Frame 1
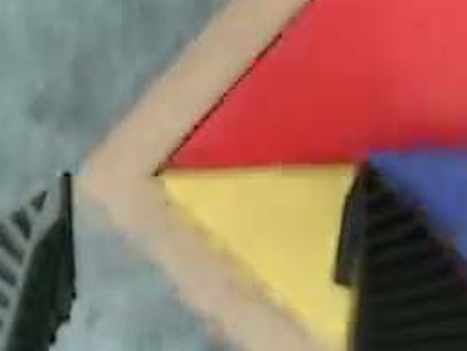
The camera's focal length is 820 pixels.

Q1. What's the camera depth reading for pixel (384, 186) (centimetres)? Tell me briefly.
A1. The distance from the camera to pixel (384, 186) is 12.2 cm.

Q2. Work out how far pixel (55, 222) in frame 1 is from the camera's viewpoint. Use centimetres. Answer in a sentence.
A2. The camera is separated from pixel (55, 222) in frame 1 by 11.1 cm.

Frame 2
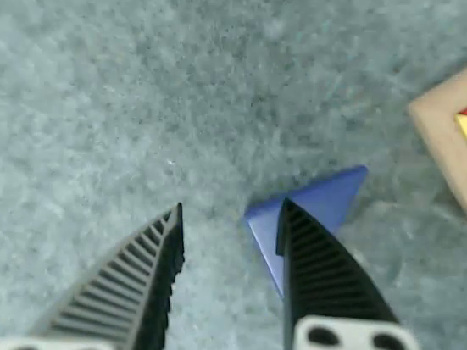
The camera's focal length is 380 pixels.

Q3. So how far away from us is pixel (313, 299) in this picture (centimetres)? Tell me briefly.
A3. Measured from the camera, pixel (313, 299) is 8.8 cm away.

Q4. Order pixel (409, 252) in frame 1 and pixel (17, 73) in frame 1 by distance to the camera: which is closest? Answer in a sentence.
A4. Comparing pixel (409, 252) in frame 1 with pixel (17, 73) in frame 1, the nearer to the camera is pixel (409, 252) in frame 1.

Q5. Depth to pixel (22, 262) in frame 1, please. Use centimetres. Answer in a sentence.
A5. Pixel (22, 262) in frame 1 appears at a camera distance of 10.3 cm.

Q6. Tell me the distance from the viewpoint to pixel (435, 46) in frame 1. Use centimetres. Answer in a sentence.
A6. Pixel (435, 46) in frame 1 lies at roughly 13.0 cm from the camera.

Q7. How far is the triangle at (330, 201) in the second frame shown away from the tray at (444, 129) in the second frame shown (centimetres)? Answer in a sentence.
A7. The distance separating the triangle at (330, 201) in the second frame shown and the tray at (444, 129) in the second frame shown is roughly 4.6 cm.

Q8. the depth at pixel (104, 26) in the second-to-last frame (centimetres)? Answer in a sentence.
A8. The depth at pixel (104, 26) in the second-to-last frame is 14.1 cm.

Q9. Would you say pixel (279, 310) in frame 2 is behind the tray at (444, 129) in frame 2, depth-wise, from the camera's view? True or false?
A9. true

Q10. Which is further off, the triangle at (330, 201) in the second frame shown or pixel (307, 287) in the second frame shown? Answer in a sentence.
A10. Between the triangle at (330, 201) in the second frame shown and pixel (307, 287) in the second frame shown, the greater distance from the camera belongs to the triangle at (330, 201) in the second frame shown.

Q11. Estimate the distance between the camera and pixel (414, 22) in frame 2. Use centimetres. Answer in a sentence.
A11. Seen from the camera, pixel (414, 22) in frame 2 lies at a depth of 13.5 cm.

